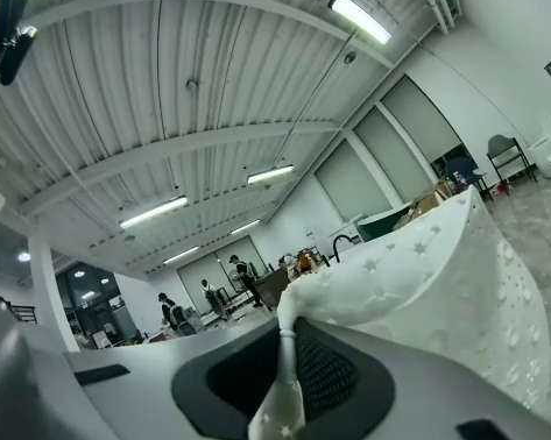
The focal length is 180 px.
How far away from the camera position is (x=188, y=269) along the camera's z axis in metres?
5.564

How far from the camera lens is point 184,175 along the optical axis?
2931mm

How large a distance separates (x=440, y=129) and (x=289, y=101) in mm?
2752

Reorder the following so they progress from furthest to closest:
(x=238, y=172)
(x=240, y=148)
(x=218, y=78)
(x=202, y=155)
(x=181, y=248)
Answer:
(x=181, y=248), (x=238, y=172), (x=240, y=148), (x=202, y=155), (x=218, y=78)

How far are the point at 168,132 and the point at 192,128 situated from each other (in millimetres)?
331

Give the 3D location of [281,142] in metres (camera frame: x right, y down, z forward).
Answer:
(0.106, -1.642, 3.598)

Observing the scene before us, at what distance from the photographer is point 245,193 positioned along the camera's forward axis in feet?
14.841

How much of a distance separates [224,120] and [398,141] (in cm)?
328.3

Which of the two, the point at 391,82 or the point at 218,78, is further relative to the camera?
the point at 391,82

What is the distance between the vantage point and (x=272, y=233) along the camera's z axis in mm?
5913

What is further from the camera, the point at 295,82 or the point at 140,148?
the point at 295,82

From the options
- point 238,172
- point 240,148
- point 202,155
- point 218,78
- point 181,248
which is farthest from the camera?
point 181,248

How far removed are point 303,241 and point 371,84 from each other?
4970 mm

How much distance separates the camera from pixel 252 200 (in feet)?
17.809

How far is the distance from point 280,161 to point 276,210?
2143mm

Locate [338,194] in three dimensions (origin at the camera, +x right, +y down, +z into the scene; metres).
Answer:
(1.755, -0.722, 4.746)

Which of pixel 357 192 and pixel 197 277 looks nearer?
pixel 357 192

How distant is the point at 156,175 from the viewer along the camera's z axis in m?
2.520

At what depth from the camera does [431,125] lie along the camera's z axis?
91.98 inches

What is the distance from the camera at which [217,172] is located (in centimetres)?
343.2

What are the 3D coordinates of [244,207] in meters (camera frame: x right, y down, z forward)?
(-0.990, -0.388, 5.532)

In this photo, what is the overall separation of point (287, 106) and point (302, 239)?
4398mm

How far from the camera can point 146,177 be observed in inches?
95.06
